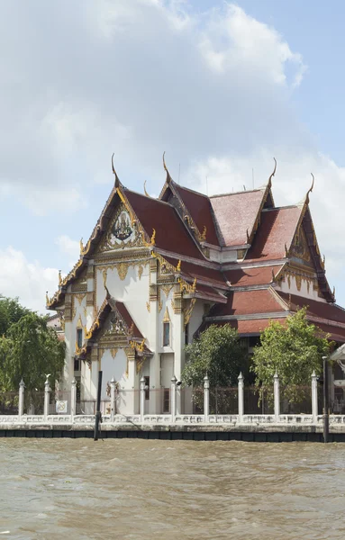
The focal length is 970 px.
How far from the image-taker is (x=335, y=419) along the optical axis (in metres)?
33.0

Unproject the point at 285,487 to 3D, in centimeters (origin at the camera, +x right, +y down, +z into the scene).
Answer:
(238, 460, 2050)

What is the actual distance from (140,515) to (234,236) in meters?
34.3

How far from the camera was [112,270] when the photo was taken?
46656mm

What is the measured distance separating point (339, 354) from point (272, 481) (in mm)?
17755

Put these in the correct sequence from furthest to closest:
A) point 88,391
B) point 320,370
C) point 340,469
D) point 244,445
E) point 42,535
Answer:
point 88,391
point 320,370
point 244,445
point 340,469
point 42,535

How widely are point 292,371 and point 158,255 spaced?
9.97 meters

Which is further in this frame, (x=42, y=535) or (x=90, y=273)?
(x=90, y=273)

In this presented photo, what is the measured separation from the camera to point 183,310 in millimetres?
43719

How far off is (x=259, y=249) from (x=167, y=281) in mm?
7147

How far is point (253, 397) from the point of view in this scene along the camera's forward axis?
3866 cm

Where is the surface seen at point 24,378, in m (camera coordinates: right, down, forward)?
(-6.85, 5.03, 44.97)

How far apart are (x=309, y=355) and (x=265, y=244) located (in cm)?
1278

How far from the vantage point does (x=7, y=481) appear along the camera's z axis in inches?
878

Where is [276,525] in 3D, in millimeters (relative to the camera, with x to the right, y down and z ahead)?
(1722, 4209, 15984)

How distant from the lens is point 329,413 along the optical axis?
115 feet

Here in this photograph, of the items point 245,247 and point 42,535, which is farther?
point 245,247

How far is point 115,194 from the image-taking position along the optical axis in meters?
47.1

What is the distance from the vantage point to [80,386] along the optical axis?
46.1m

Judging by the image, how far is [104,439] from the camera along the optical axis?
37250 millimetres

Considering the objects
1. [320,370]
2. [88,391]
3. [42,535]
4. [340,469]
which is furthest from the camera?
[88,391]

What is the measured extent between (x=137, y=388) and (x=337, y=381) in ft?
31.2
